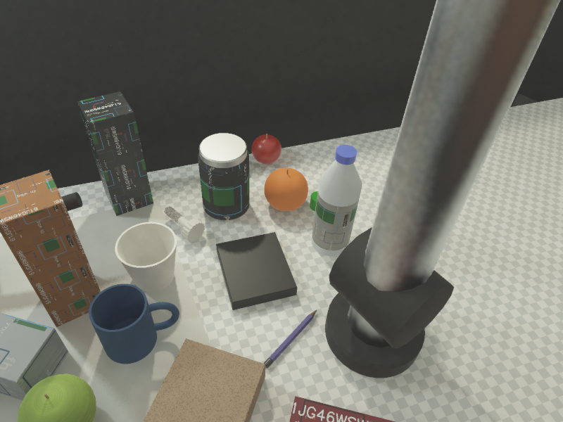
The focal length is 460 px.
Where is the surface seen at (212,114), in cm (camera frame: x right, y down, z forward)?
(-15.8, -21.9, 103.6)

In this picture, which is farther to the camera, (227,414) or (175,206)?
(175,206)

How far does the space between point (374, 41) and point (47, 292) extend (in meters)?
0.848

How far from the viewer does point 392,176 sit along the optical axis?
444 millimetres

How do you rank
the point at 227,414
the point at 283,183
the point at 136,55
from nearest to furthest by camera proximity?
the point at 227,414
the point at 283,183
the point at 136,55

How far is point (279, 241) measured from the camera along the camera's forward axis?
786 millimetres

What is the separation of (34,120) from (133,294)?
1.650 feet

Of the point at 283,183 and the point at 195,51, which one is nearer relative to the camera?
the point at 283,183

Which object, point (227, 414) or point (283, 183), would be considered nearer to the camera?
point (227, 414)

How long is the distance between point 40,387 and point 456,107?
1.722 feet

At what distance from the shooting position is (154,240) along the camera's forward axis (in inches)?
28.13

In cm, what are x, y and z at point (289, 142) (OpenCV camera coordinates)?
(2.1, -17.7, 117.1)

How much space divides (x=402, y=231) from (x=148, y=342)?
1.227 ft

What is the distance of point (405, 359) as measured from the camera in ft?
1.986

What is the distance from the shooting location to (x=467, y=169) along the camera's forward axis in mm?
397

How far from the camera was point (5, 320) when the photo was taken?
0.585m

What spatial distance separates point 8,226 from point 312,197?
0.486 metres

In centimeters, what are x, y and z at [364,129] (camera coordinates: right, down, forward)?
(22.5, -22.0, 122.9)

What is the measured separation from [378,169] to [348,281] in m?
0.425

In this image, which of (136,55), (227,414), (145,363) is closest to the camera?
(227,414)

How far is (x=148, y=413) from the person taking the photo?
0.535 m

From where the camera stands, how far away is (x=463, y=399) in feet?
1.989

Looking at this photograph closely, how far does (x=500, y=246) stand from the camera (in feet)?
2.628
